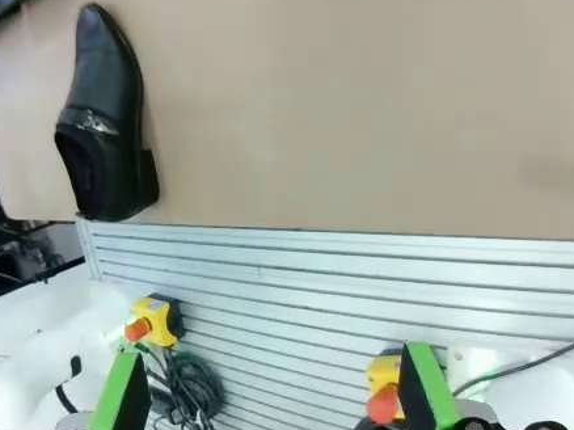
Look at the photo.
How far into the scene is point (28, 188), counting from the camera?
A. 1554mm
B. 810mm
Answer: B
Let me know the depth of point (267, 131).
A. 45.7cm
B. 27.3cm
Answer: A
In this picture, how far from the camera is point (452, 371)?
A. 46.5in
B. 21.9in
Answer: B
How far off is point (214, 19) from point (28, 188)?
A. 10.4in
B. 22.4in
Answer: B
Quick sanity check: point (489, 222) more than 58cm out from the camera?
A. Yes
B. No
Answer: B
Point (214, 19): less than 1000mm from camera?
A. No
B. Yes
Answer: B
